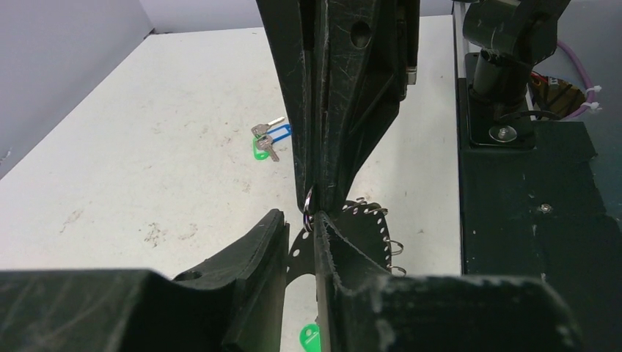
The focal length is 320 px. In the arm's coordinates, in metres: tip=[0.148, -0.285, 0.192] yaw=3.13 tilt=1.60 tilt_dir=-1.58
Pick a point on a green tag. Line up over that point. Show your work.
Green tag: at (309, 334)
Where the gripper would land: (338, 328)
Offset right in the picture ≈ -0.027 m
Offset up in the picture ≈ -0.004 m
Picture right, in the arm's axes = (cos(yaw), sin(yaw)) = (cos(3.13), sin(3.13)) = (-1.000, 0.012)
Picture up, in the arm's axes = (-sin(yaw), cos(yaw)) = (-0.012, -1.000)
Move = offset right × picture right + offset up × picture up = -0.027 × (-1.000, 0.012) + (-0.004) × (-0.012, -1.000) = (0.027, 0.004) m
Target = tip + move = (0.148, -0.285) + (0.027, 0.004) = (0.175, -0.281) m
Length of the move = √(0.027² + 0.004²) = 0.027 m
Lined up to begin with (within 0.02 m)? 0.027 ≥ 0.02, so no
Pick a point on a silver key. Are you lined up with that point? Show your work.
Silver key: at (264, 142)
Where the gripper would land: (338, 328)
Offset right in the picture ≈ -0.094 m
Offset up in the picture ≈ 0.250 m
Picture right, in the arm's axes = (cos(yaw), sin(yaw)) = (cos(3.13), sin(3.13)) = (-1.000, 0.012)
Picture up, in the arm's axes = (-sin(yaw), cos(yaw)) = (-0.012, -1.000)
Move = offset right × picture right + offset up × picture up = -0.094 × (-1.000, 0.012) + 0.250 × (-0.012, -1.000) = (0.091, -0.251) m
Target = tip + move = (0.148, -0.285) + (0.091, -0.251) = (0.239, -0.536) m
Length of the move = √(0.091² + (-0.251)²) = 0.267 m
Lined up (within 0.02 m)? 0.267 ≥ 0.02, so no
